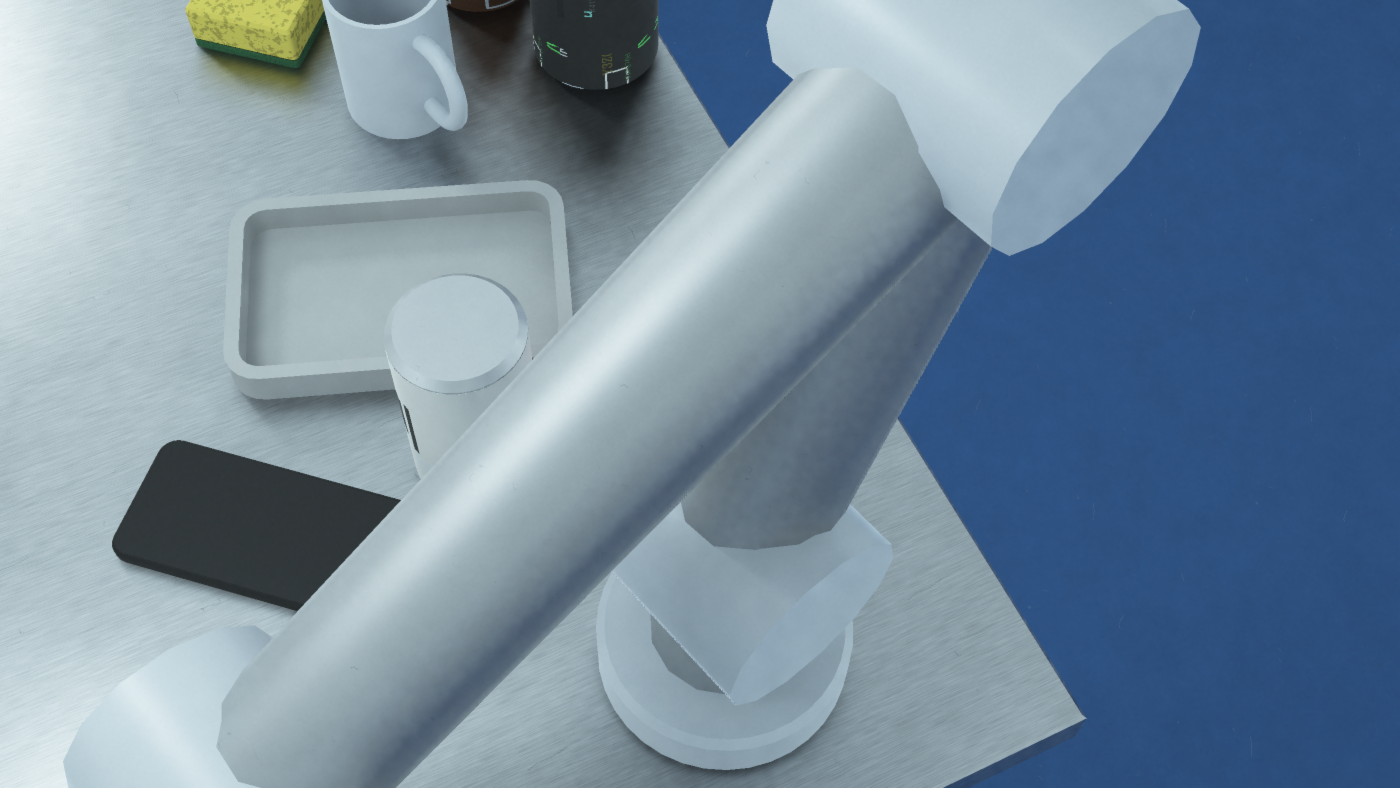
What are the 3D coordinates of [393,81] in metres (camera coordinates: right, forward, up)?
(-0.172, 0.919, 0.176)

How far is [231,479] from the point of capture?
0.833 metres

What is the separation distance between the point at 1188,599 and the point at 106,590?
1.338 meters

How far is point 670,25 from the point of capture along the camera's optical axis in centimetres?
227.3

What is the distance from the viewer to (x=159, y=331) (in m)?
0.888

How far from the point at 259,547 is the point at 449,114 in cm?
27.4

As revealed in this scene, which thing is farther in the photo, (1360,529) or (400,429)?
(1360,529)

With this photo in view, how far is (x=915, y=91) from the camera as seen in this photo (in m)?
0.492

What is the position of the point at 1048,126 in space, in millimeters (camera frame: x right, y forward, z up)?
(101, 472, 77)

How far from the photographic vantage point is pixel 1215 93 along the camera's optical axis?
223.1cm

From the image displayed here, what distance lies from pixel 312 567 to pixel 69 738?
13.6cm

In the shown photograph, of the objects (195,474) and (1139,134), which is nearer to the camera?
(1139,134)

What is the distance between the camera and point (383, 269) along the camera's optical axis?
90.9 centimetres

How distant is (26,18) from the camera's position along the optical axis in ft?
3.293

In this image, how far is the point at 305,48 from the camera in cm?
98.9

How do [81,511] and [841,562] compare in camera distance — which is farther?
[81,511]

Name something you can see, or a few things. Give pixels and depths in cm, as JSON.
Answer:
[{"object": "can", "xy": [452, 357], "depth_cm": 74.0}, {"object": "phone", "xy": [244, 524], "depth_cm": 82.0}]

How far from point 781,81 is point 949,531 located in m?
1.474
